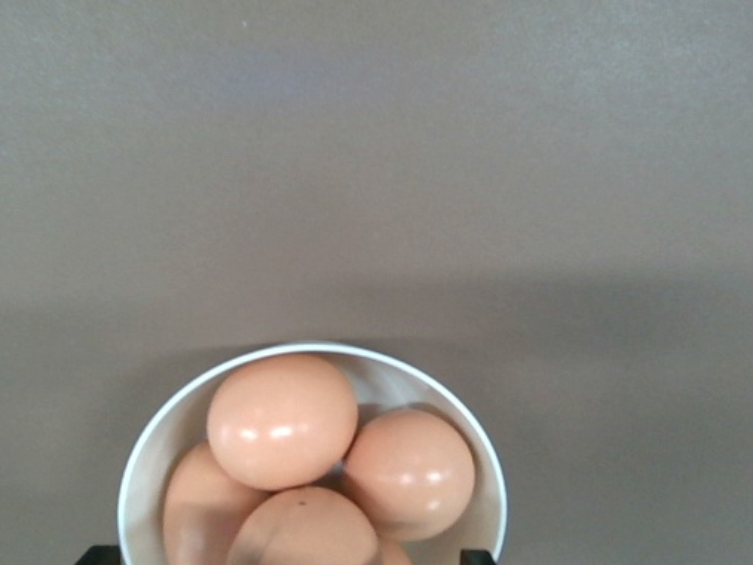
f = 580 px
Question: What's the horizontal direction, as seen in this image, that the brown egg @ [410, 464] should be moved to line up with the gripper?
Answer: Left

Question: Alignment check: must the bowl @ [386, 382] move left or right in the picture to be in line with the fixed gripper?
Answer: Left

